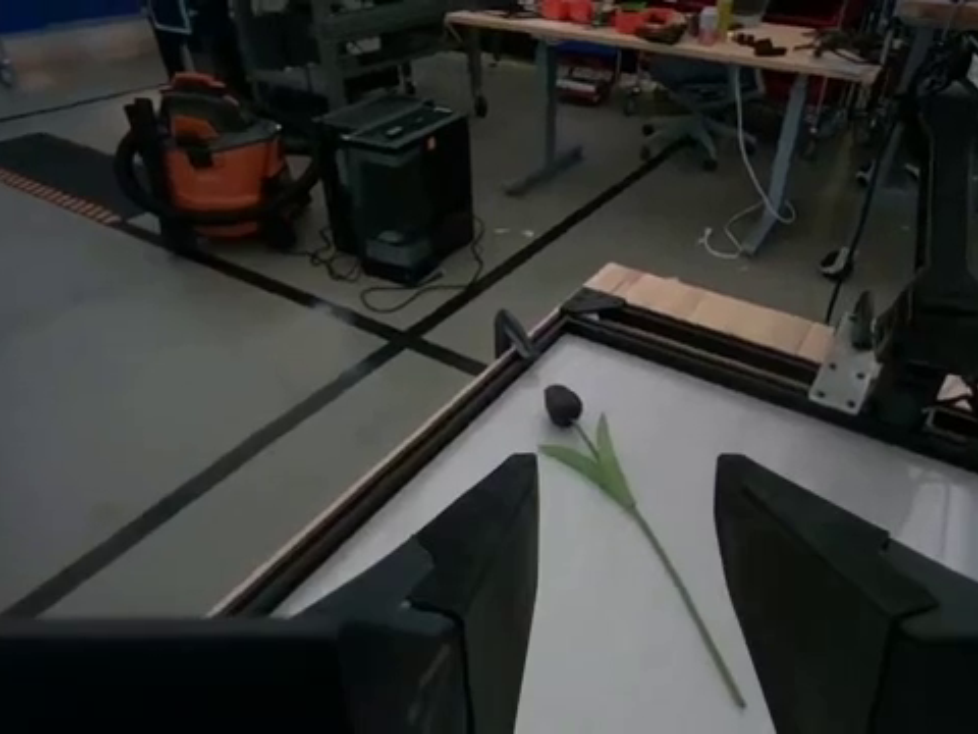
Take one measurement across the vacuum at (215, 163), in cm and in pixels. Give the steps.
Physical size ≈ 63.0 cm
Edge pixels: (210, 238), (222, 83)
Size in the image = sqrt((222 - 210)^2 + (238 - 83)^2) = 155 px
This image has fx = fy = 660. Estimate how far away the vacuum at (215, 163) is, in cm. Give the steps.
Distance = focal length * physical size / size in the image = 660 * 63.0 / 155 = 268.3 cm
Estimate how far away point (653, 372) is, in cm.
73.5
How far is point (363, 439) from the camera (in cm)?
192.2
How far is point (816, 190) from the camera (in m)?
3.510
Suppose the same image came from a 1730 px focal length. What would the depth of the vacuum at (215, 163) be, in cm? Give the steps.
Distance = focal length * physical size / size in the image = 1730 * 63.0 / 155 = 703.2 cm
